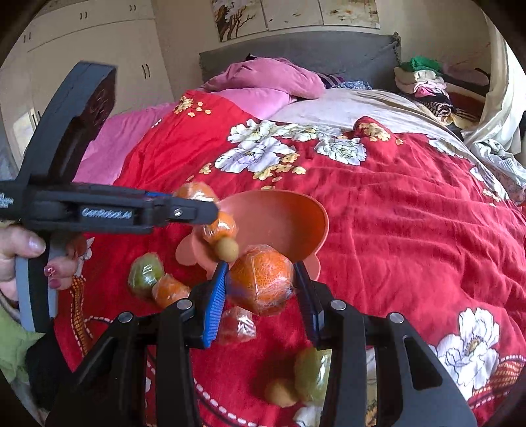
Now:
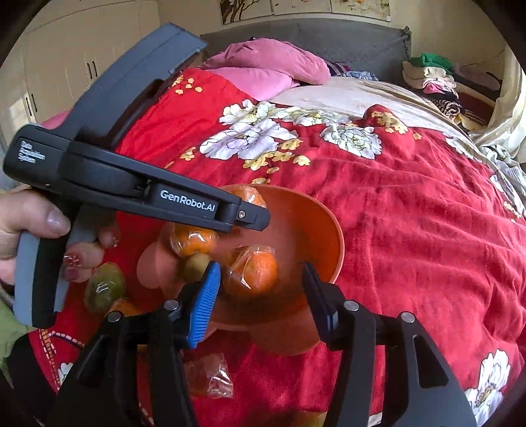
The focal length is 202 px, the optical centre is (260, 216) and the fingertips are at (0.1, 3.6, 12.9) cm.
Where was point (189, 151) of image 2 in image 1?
[206, 166]
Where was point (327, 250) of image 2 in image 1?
[318, 230]
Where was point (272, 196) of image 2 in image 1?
[278, 197]
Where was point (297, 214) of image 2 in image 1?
[296, 208]
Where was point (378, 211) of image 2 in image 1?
[359, 203]
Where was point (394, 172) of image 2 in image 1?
[373, 174]
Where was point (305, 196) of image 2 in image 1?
[303, 195]
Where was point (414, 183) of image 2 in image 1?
[389, 181]
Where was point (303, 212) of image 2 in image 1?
[301, 207]
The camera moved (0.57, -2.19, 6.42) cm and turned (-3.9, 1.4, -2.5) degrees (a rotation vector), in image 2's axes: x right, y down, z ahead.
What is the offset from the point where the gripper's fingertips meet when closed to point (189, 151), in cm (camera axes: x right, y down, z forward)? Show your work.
Same point in image 1: (206, 166)
Lens distortion: too large to triangulate
Estimated depth ≈ 29.9 cm
Right of the camera ≈ -11.5 cm
Down from the camera ≈ -10.5 cm
From the fingertips = (right, down, depth) - fingertips = (-11.5, -10.5, 29.9) - (0.1, 3.6, 12.9) = (-11.6, -14.1, 17.0) cm
Between the fingers? no
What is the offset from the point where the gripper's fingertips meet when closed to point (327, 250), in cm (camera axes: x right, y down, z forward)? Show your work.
Same point in image 1: (318, 230)
Lens distortion: small
With the camera's turn undone = (318, 230) rotated by (3.9, -1.4, 2.5) degrees = (312, 219)
Parallax in y = 219 - 250 = -31 px
Pixels from centre = 219 - 216 = 3 px
Depth = (focal length × move down - pixels from centre × move ahead) / parallax = (202 × (-2.19) - 3 × 6.42) / (-31) = (-442.38 - 19.26) / (-31) = -461.64 / (-31) = 14.9 cm
Right of the camera ≈ 5.2 cm
Down from the camera ≈ 2.6 cm
From the fingertips = (right, down, depth) - fingertips = (5.2, 2.6, 14.9) - (0.1, 3.6, 12.9) = (5.1, -1.0, 2.0) cm
Between the fingers? no
